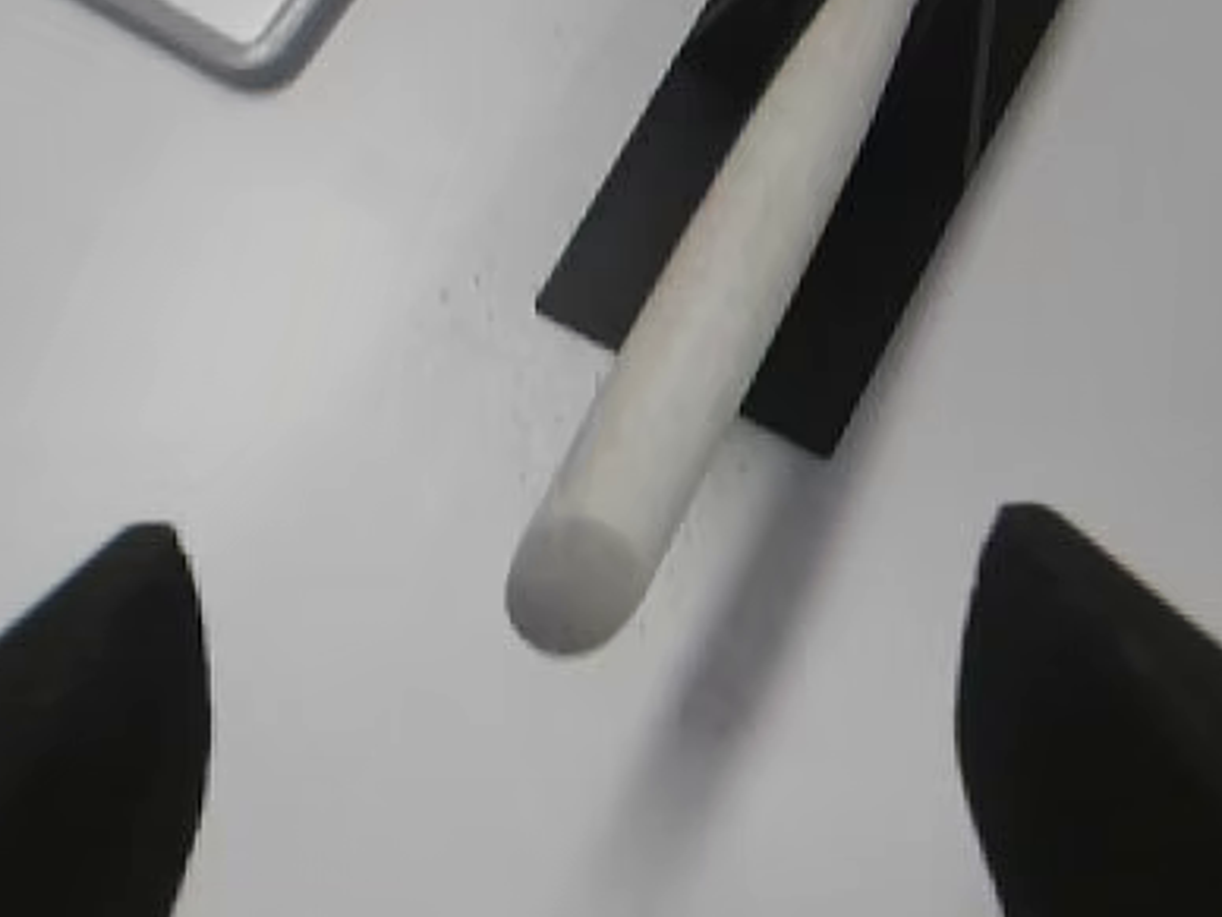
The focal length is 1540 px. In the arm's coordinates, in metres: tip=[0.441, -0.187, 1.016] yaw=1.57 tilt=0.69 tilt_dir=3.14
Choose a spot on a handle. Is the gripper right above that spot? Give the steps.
Handle: at (599, 530)
Going straight down, the gripper lands at: (570, 699)
Gap right in the image ≈ 0.003 m
Gap up in the image ≈ 0.019 m
Image right, in the arm's axes = (cos(yaw), sin(yaw)) = (cos(1.57), sin(1.57)) = (0.001, 1.000)
Image up, in the arm's axes = (-sin(yaw), cos(yaw)) = (-1.000, 0.001)
Move = gap right × image right + gap up × image up = 0.003 × (0.001, 1.000) + 0.019 × (-1.000, 0.001) = (-0.019, 0.003) m
New position = tip + move = (0.441, -0.187) + (-0.019, 0.003) = (0.422, -0.184) m
Length of the move = √((-0.019)² + 0.003²) = 0.019 m
Lined up (within 0.02 m)? 0.019 < 0.02, so yes
